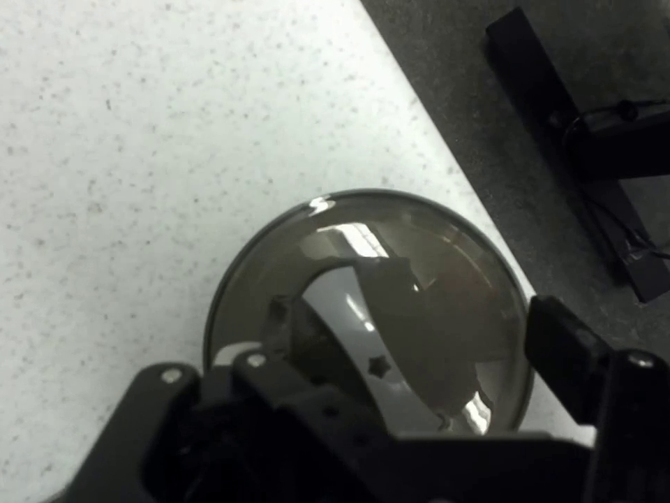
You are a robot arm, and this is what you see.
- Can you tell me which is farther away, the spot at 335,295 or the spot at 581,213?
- the spot at 581,213
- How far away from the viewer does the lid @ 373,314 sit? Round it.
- 16cm
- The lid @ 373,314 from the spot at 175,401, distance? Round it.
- 8cm
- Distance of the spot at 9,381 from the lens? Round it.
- 18cm
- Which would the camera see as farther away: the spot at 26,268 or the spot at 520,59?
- the spot at 520,59
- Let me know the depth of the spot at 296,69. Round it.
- 17cm
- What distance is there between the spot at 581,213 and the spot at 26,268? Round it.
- 105cm
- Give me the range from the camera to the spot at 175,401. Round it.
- 10cm
